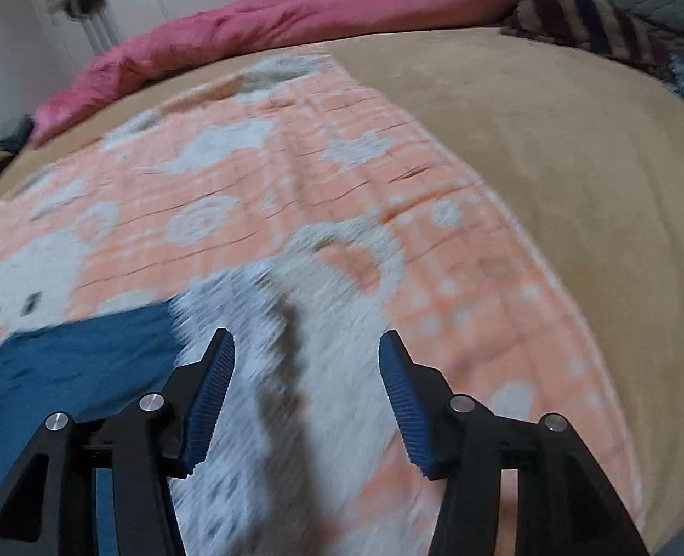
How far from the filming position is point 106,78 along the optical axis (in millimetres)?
710

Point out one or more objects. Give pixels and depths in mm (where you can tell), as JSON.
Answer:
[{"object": "blue cloth", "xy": [79, 359], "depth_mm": 183}, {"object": "blurred lace hem", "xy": [243, 397]}]

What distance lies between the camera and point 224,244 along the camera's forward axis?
247 millimetres

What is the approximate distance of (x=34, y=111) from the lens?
64.16 inches

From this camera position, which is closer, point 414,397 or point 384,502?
point 414,397

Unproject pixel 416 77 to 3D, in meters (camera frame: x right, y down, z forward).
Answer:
(0.109, -0.269, 0.393)

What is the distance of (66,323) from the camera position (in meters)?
0.21

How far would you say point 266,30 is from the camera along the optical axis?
2.113ft

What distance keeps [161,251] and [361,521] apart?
0.825 ft

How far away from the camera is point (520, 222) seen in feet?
0.69

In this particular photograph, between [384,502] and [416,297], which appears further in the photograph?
[416,297]

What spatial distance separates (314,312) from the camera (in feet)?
0.63

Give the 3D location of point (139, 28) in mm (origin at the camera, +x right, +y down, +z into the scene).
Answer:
(-1456, -1845, 1631)

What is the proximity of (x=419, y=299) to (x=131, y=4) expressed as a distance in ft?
9.22

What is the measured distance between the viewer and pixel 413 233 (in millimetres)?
217

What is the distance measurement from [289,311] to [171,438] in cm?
13.5

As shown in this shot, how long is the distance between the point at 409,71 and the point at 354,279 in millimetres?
371

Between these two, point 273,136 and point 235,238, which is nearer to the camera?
point 235,238
